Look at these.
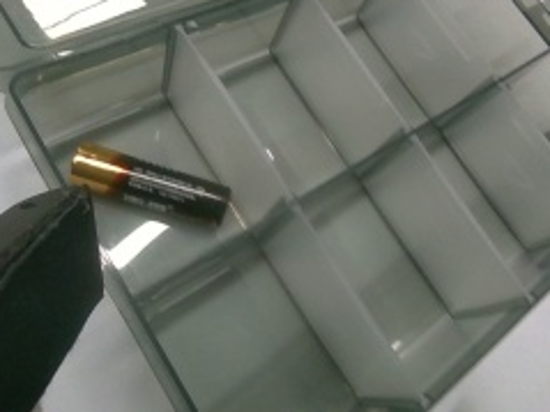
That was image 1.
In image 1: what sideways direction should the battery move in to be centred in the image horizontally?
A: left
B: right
B
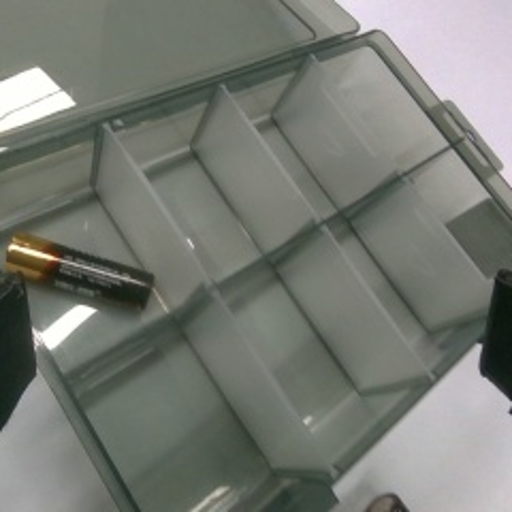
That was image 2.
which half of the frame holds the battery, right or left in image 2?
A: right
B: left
B
